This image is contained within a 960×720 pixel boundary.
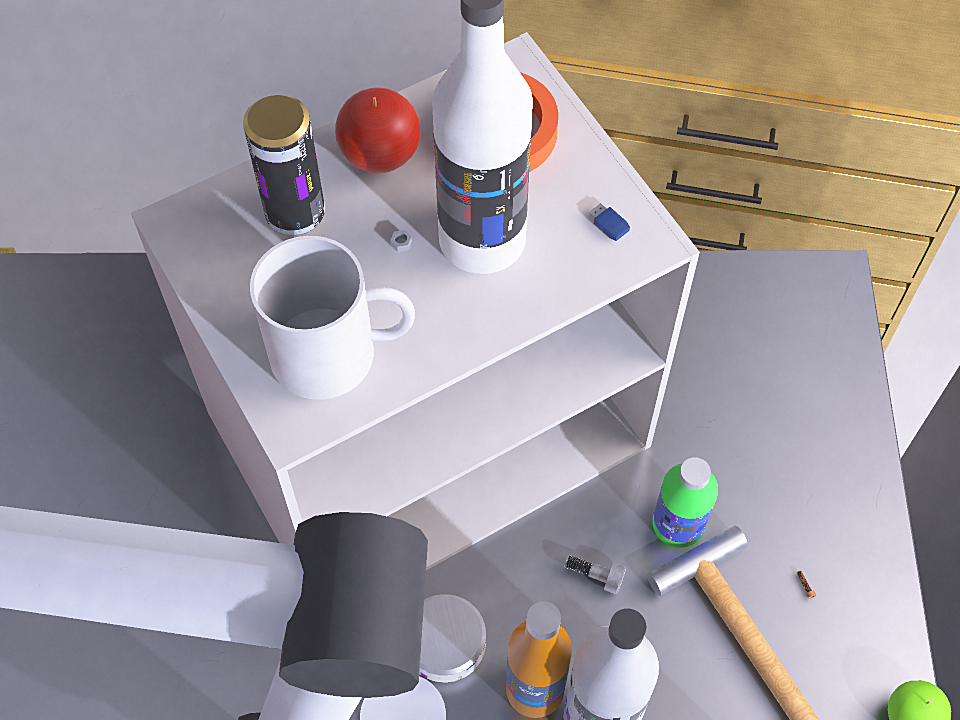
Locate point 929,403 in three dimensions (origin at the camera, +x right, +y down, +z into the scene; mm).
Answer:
(841, 81, 2626)

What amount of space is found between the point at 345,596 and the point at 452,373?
410mm

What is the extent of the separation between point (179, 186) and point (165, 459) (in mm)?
1409

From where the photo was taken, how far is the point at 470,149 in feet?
3.454

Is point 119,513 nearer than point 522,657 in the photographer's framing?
No

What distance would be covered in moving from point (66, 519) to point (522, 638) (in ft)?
1.825

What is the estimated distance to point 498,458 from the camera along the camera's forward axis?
1551 millimetres

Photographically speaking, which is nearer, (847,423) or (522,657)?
(522,657)

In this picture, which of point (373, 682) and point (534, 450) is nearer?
point (373, 682)

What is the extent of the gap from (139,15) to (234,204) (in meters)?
2.015

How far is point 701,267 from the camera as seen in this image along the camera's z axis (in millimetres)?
1679

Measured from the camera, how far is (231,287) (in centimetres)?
119.9

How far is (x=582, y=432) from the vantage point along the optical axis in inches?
61.65

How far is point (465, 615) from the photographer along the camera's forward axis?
1438 millimetres

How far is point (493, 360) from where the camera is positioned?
1.169 meters

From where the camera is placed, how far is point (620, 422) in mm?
1572

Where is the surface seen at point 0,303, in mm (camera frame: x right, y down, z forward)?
(-566, -67, 1656)
